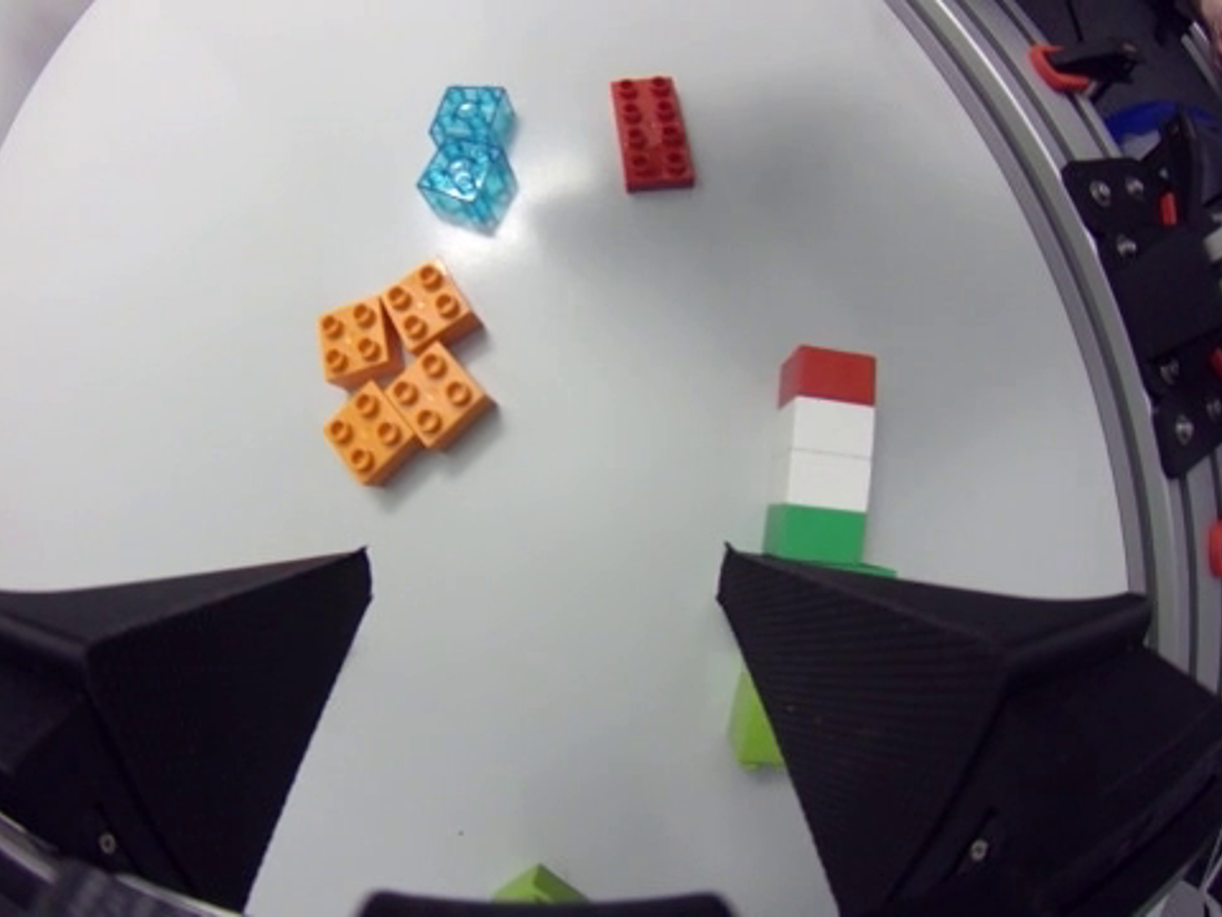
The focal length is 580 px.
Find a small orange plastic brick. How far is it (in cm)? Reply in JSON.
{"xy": [434, 393], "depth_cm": 22.7}
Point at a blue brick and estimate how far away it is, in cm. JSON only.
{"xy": [469, 182], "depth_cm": 24.2}
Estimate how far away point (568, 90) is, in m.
0.264
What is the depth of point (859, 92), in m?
0.237
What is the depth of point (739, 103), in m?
0.247
